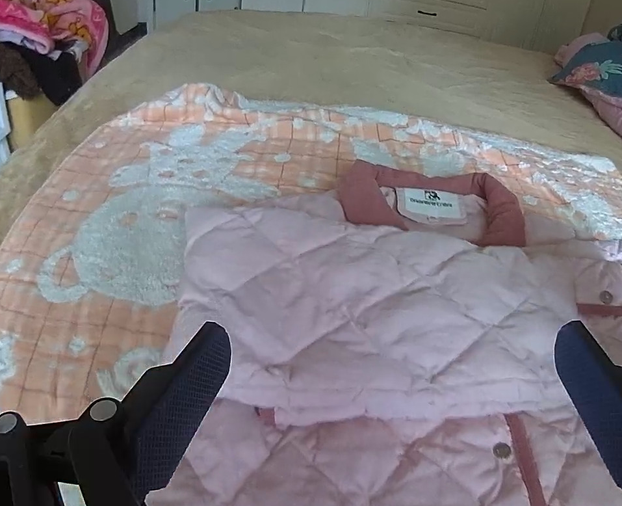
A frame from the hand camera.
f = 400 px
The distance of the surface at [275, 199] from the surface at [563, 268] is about 32.6 centimeters.
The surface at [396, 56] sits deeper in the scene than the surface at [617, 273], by 73.6 centimeters.
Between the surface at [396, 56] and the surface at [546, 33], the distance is 199.2 centimeters.
